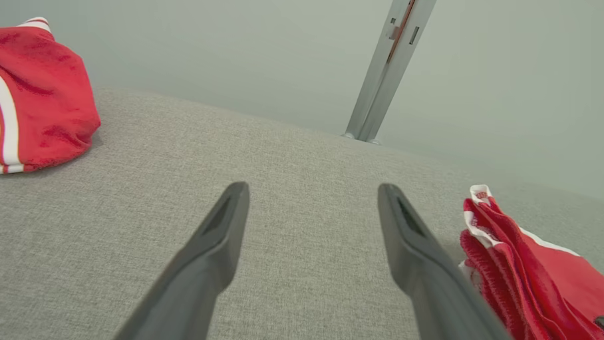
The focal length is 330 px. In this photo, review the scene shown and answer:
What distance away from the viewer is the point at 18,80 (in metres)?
0.280

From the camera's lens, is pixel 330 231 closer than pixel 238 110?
Yes

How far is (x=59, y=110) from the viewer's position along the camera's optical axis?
269 mm

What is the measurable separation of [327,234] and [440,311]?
0.206 meters

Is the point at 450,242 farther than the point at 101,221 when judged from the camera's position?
Yes

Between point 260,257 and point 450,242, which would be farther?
point 450,242

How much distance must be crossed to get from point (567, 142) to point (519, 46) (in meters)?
0.298

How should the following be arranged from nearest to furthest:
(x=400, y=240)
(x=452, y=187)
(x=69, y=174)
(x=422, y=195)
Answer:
(x=400, y=240) < (x=69, y=174) < (x=422, y=195) < (x=452, y=187)

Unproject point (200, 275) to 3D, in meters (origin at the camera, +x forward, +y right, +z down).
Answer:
(0.073, -0.023, 0.024)

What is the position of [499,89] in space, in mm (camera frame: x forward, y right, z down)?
(705, 432, -177)

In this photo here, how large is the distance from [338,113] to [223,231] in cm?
68.8

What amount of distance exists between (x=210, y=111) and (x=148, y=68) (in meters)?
0.377

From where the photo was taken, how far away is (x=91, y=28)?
0.655m

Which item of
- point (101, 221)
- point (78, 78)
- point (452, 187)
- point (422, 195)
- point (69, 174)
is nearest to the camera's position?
point (101, 221)

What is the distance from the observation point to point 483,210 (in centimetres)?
23.4

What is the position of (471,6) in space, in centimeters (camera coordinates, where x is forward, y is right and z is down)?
(61.9, 32.6, -31.5)

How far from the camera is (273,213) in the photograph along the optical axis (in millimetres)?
277

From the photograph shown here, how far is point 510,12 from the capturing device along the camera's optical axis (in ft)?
2.038

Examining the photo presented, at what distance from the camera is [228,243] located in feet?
0.268

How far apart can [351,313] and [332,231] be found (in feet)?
0.241

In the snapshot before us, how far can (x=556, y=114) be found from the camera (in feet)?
2.398

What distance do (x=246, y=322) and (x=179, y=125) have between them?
0.802 feet

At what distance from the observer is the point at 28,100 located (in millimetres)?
270
